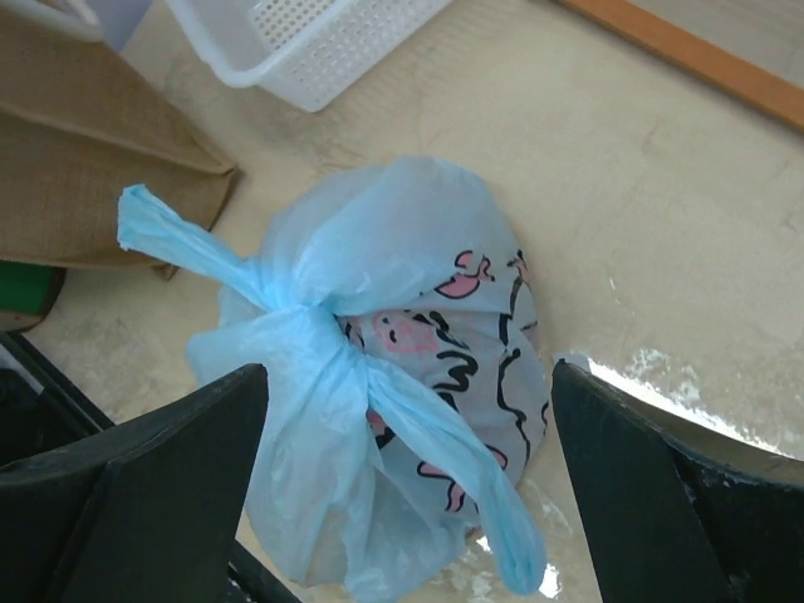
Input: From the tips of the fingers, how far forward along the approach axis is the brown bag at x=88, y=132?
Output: Along the tool axis, the brown bag at x=88, y=132 sits beyond the tool tip by 10.9 in.
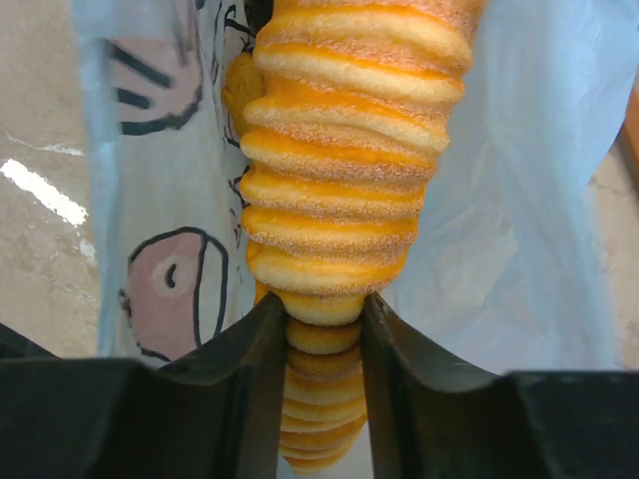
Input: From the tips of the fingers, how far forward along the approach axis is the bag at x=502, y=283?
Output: Along the tool axis, the bag at x=502, y=283 sits beyond the tool tip by 4.9 in.
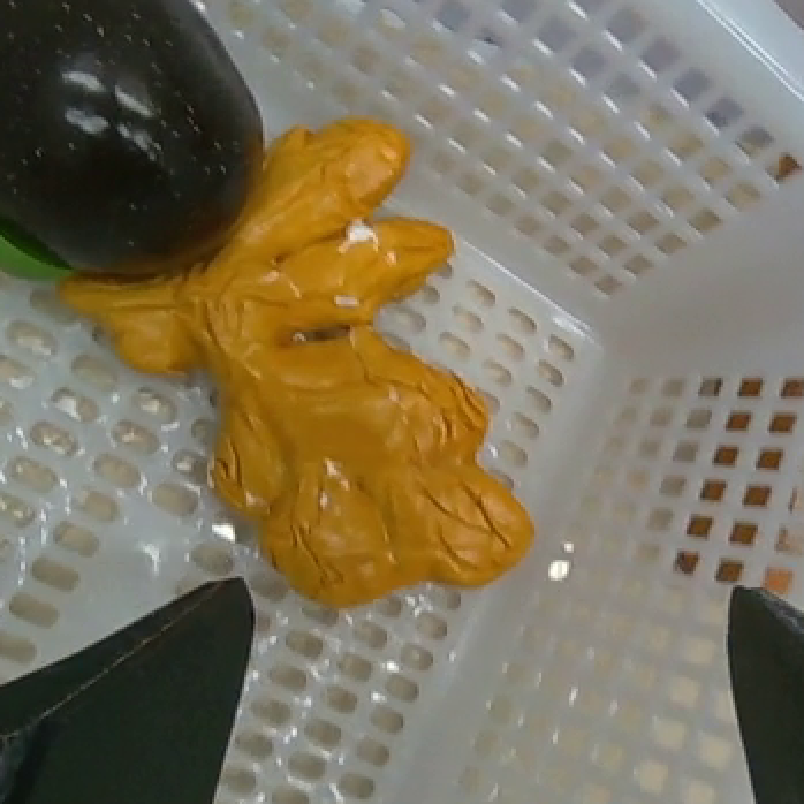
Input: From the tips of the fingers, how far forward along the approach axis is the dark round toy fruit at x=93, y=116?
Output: Along the tool axis, the dark round toy fruit at x=93, y=116 sits beyond the tool tip by 3.2 in.
